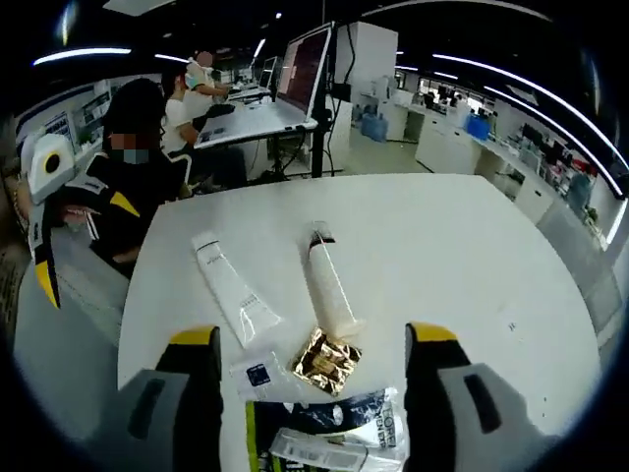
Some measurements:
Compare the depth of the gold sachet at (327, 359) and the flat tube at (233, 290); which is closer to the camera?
The gold sachet
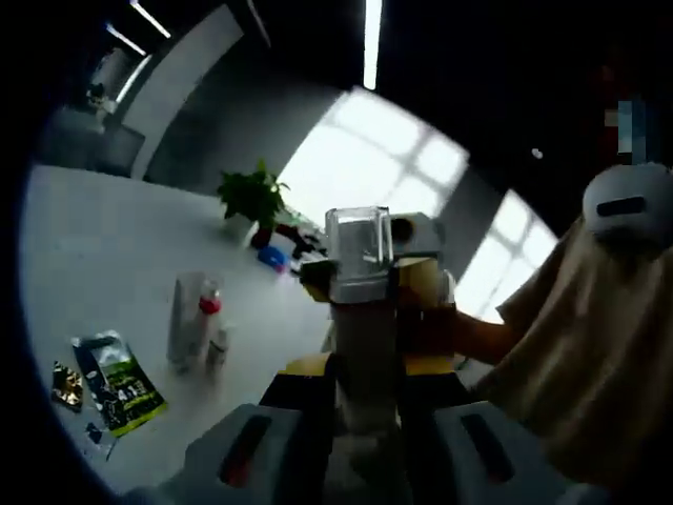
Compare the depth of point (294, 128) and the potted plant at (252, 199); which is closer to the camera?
The potted plant at (252, 199)
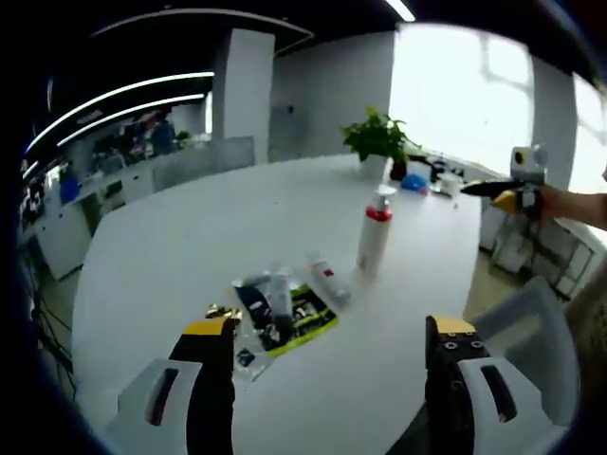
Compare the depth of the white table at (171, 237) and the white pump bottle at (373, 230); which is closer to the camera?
The white pump bottle
